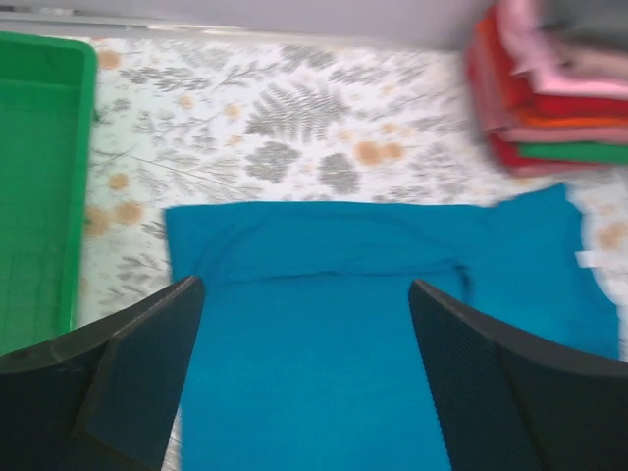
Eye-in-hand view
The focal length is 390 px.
**Tell me the distance from the viewpoint to pixel [626, 118]. Measure in inches. Return JSON.**
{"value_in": 20.7}

**Check whether pixel [233, 317] lies at a greater depth than pixel [383, 26]. Return JSON.**
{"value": false}

**please estimate depth for pixel [216, 248]
Measure in inches. Return JSON.**
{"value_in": 17.0}

**depth from camera for pixel [208, 257]
Measure in inches. Return JSON.**
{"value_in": 16.9}

**What is the depth value of pixel [96, 32]? Measure in inches. Return JSON.**
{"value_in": 18.8}

**Compute the depth of pixel [357, 360] in camera coordinates. Measure in inches. Return JSON.**
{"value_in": 17.4}

